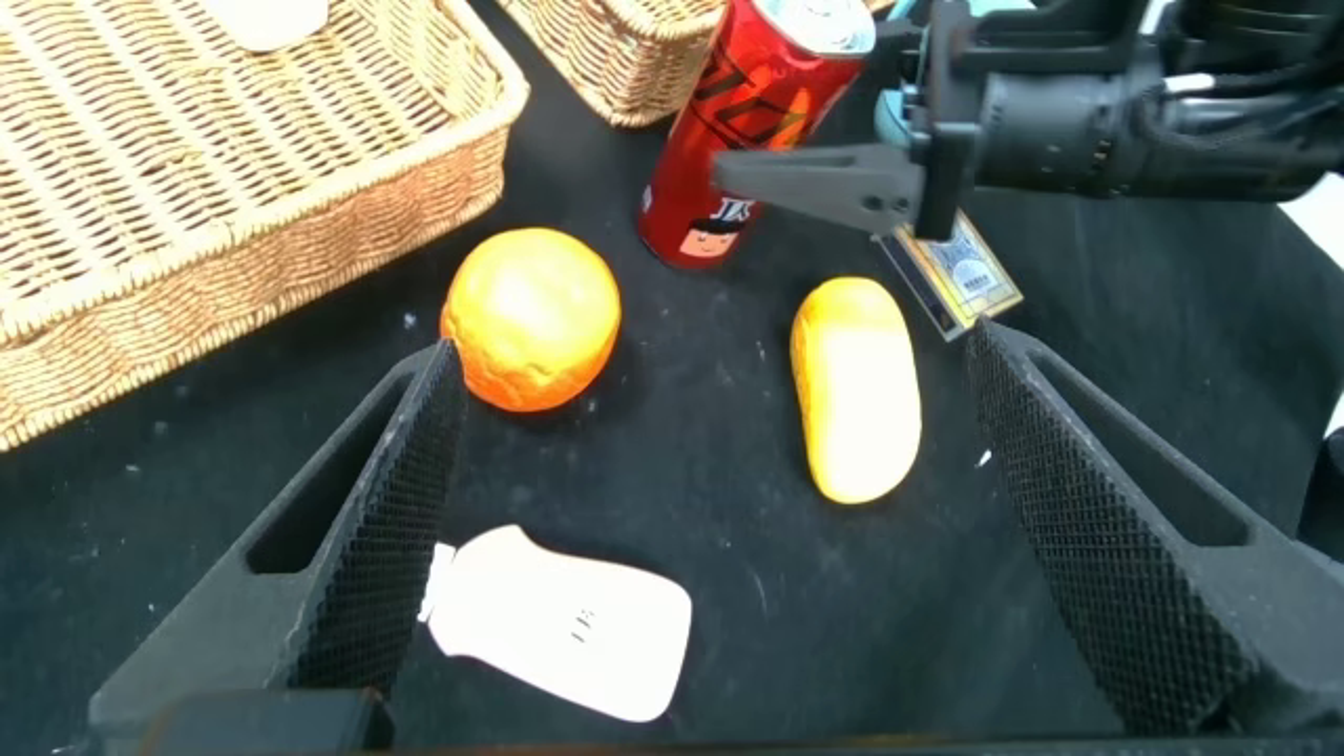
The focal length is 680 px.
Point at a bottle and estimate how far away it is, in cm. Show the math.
Location: (561, 618)
Edge pixels: (533, 685), (578, 556)
Size in pixels = sqrt((578 - 533)^2 + (685 - 556)^2) = 137 px
Physical size: about 4.8 cm
Distance = focal length * physical size / size in pixels = 680 * 4.8 / 137 = 23.8 cm
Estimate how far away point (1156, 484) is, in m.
0.088
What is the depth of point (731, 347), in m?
0.360
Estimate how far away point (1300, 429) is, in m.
0.498
